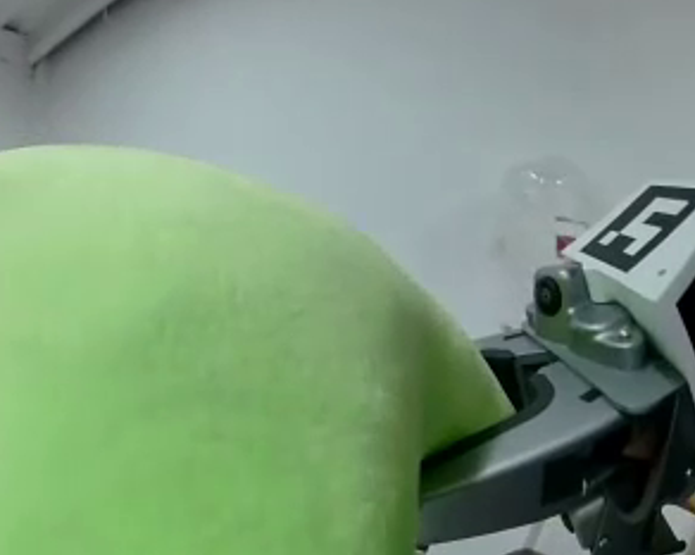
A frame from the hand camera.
Q: distance from camera to the spot at column 405, row 210?
A: ~4.4 ft
Q: distance from camera to the spot at column 353, row 213?
A: ~4.6 ft
Q: distance from camera to the spot at column 467, row 194?
A: ~4.3 ft
Q: distance from camera to the spot at column 427, row 272?
A: ~4.3 ft
Q: distance from camera to the spot at column 505, row 303?
A: ~4.1 ft
